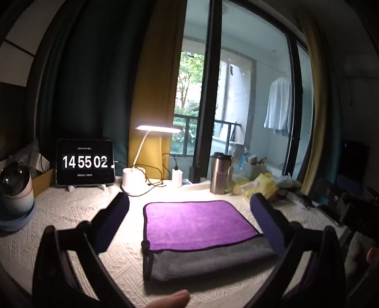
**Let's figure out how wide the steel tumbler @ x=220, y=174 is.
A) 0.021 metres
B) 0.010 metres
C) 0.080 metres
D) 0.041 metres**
C

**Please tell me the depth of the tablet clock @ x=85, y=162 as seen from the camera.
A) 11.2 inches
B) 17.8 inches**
B

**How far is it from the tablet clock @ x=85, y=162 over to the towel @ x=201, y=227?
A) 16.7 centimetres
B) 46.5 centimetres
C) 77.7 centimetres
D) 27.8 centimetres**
B

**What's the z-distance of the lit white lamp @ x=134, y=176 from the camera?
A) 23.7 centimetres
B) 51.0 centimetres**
B

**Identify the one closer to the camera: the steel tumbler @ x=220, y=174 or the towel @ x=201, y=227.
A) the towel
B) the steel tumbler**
A

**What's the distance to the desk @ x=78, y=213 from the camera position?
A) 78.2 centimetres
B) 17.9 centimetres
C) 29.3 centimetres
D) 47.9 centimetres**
C

